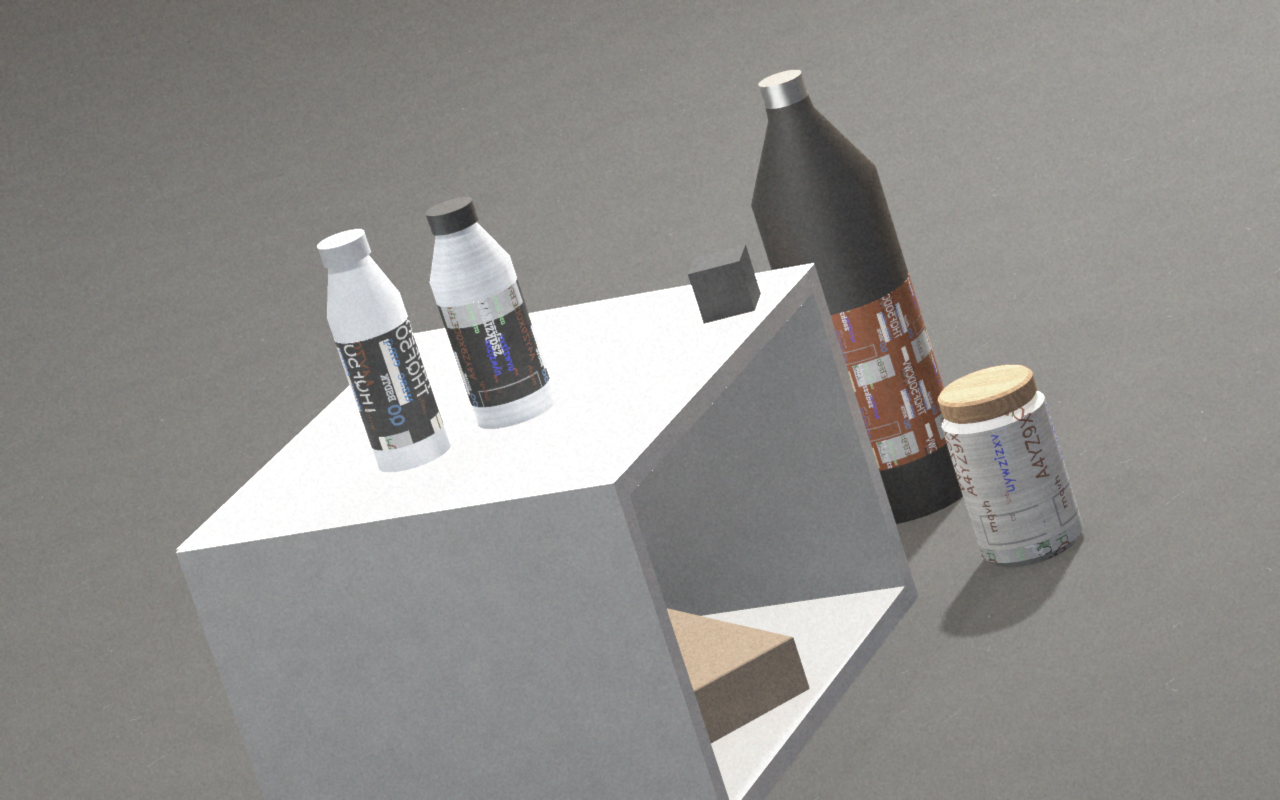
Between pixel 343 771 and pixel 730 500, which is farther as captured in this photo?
pixel 730 500

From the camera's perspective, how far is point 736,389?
3.482 metres

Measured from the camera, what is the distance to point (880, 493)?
348.0 centimetres

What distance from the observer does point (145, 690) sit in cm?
381.1

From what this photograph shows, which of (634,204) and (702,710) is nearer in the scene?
(702,710)

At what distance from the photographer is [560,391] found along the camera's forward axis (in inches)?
131.85

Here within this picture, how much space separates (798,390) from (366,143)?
172.7cm

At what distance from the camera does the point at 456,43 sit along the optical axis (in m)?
5.417

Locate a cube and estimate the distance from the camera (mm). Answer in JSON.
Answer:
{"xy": [724, 284], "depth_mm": 3380}

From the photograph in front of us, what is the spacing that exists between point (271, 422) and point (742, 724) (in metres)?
1.080

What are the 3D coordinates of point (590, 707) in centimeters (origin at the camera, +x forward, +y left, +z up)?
(321.1, 2.9, -18.3)

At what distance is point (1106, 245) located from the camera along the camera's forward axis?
410.5cm

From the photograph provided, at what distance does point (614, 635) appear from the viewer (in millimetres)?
3185

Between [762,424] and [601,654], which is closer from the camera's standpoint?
[601,654]

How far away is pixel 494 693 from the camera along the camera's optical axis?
127.25 inches

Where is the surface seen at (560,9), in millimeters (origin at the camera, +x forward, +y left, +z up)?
(5418, 80, 393)

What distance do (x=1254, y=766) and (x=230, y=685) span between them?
64.3 cm

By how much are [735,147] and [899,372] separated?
110.5 centimetres
